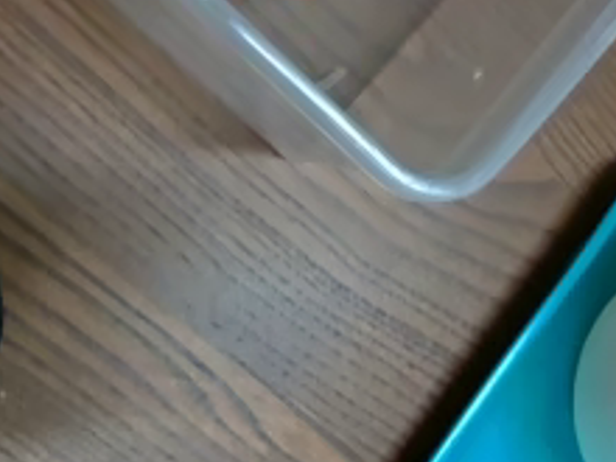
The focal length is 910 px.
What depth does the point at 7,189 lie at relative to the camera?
10.30 inches

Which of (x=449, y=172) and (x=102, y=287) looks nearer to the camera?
(x=449, y=172)

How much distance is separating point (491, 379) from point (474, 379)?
0.041 ft

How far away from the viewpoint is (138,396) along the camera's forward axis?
27.6cm

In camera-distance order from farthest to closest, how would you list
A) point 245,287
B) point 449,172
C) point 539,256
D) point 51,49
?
point 539,256, point 245,287, point 51,49, point 449,172

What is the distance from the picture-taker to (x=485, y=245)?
31.2 centimetres

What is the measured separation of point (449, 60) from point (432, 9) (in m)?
0.018

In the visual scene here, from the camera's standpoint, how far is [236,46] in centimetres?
19.0

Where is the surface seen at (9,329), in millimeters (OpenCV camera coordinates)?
(-82, 27, 263)

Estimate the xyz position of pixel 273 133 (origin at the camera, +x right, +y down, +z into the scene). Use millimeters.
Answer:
(-10, -30, 279)

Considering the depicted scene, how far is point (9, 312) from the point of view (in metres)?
0.263

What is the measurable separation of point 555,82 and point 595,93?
0.427 feet

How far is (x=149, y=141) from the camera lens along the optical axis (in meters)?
0.273

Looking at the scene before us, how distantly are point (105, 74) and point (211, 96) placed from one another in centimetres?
3.1

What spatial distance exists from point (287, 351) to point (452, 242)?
67 millimetres

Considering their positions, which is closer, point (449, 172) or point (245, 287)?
point (449, 172)

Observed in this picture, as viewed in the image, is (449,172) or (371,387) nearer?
(449,172)

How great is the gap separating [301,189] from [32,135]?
0.080 meters

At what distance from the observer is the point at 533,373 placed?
318 mm

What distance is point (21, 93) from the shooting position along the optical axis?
10.30 inches

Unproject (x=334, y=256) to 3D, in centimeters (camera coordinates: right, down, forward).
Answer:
(0.9, 0.8, 29.3)

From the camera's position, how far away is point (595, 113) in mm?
324

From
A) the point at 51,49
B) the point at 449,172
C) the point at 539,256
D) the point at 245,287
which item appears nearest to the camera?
the point at 449,172
